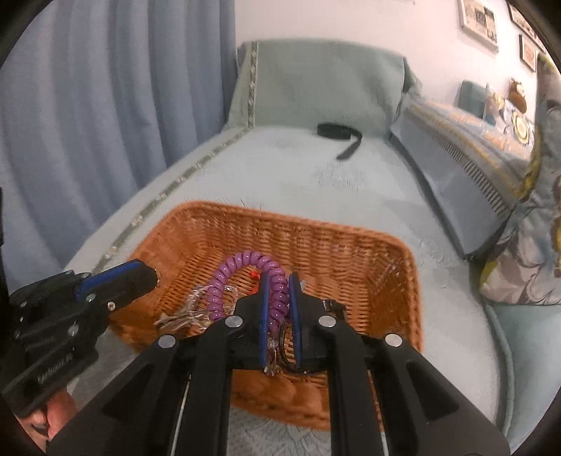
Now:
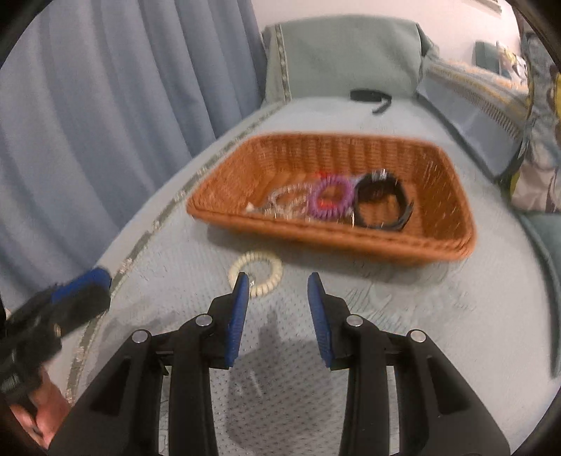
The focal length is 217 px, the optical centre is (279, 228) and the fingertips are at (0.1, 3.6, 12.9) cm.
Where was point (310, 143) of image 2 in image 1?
[247, 223]
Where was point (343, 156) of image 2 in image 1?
[284, 246]
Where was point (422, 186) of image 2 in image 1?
[375, 291]
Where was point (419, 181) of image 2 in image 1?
[372, 284]
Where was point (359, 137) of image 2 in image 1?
[308, 224]
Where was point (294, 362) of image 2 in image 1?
out of view
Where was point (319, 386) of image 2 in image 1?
out of view
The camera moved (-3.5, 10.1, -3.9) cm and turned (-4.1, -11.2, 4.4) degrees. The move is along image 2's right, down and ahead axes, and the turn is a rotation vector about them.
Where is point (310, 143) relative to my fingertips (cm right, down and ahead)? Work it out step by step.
Match in image 1: (247, 223)
Lens distortion: too large to triangulate
Depth by eye ≈ 30.0 cm
Right of the camera ≈ 4.6 cm
Down from the camera ≈ -12.4 cm
Offset = (right, down, depth) − fingertips = (4.6, -12.4, 30.0) − (0.1, 3.6, 12.9) = (4.5, -16.0, 17.1) cm
Between the fingers? no
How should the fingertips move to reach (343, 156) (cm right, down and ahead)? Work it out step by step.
Match in image 1: (284, 246)
Lens distortion: too large to triangulate
Depth by eye ≈ 28.5 cm
Right of the camera ≈ 9.1 cm
Down from the camera ≈ -10.0 cm
Offset = (right, down, depth) − fingertips = (9.1, -10.0, 28.5) − (0.1, 3.6, 12.9) = (9.0, -13.6, 15.6) cm
Between the fingers? no
